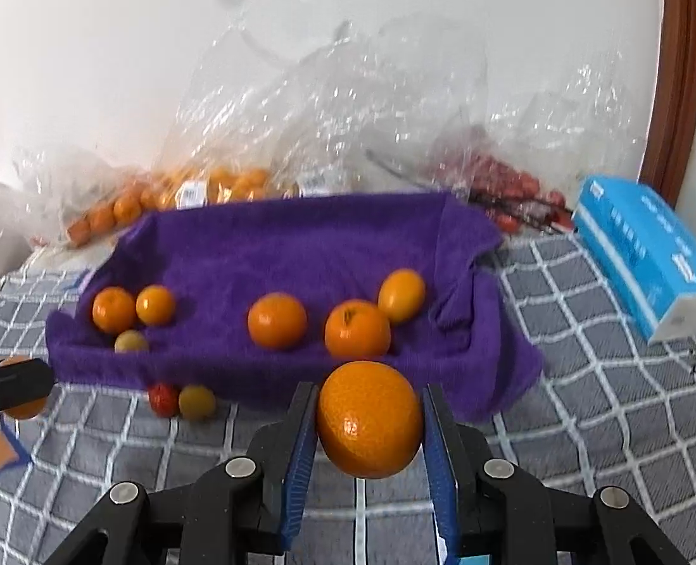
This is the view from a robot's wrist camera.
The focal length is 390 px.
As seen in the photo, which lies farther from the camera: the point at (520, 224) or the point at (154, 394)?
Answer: the point at (520, 224)
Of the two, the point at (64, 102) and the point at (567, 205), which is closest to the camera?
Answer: the point at (567, 205)
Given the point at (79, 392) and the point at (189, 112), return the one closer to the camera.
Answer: the point at (79, 392)
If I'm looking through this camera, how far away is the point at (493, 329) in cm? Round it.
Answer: 23 centimetres
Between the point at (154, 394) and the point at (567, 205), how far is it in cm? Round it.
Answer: 43 centimetres
